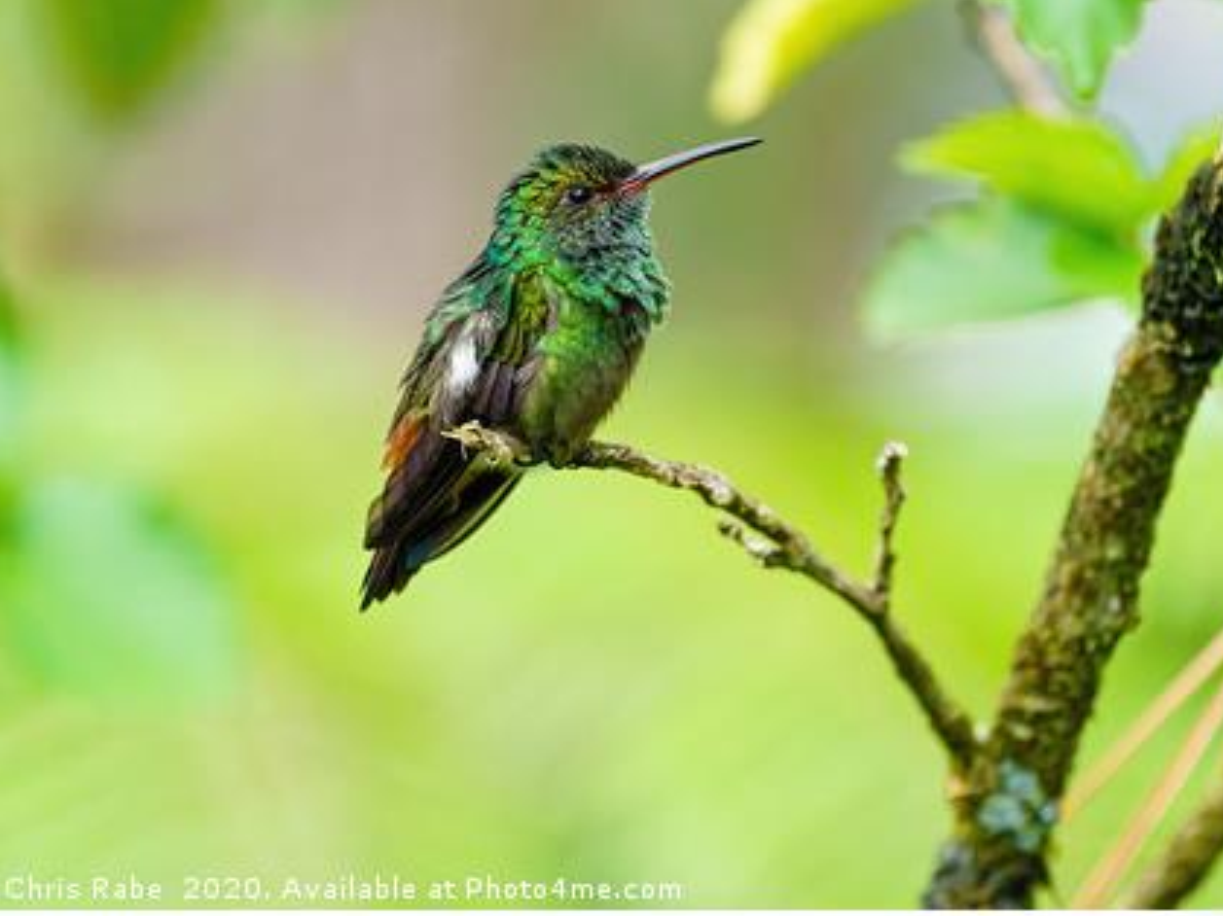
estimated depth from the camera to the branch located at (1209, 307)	0.450 m
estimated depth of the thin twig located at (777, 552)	0.446 m
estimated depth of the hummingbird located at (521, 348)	0.509 m
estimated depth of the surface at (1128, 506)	0.463 m
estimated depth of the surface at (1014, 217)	0.504 m
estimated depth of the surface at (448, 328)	0.515 m
